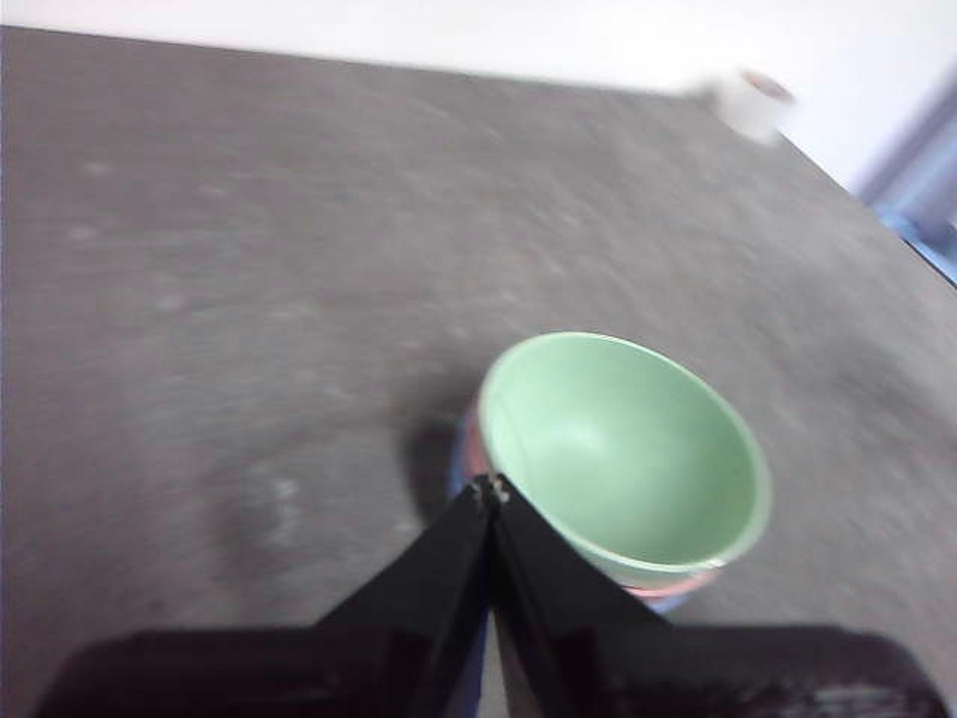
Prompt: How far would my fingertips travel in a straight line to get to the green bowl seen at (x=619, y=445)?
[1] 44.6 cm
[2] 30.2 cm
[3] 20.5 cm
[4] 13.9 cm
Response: [2] 30.2 cm

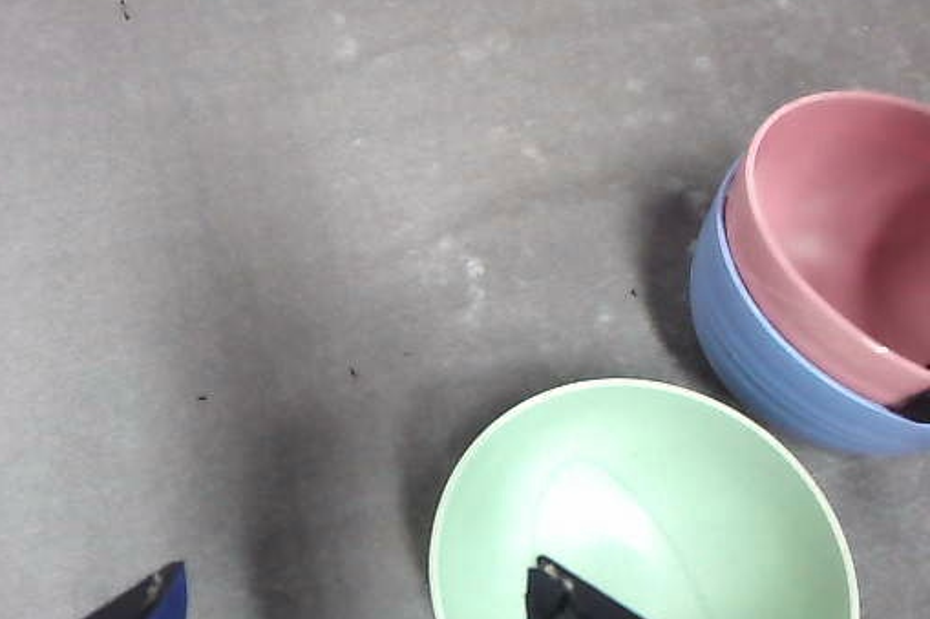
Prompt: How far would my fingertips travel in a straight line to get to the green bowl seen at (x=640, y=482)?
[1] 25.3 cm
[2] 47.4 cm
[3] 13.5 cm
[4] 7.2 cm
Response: [1] 25.3 cm

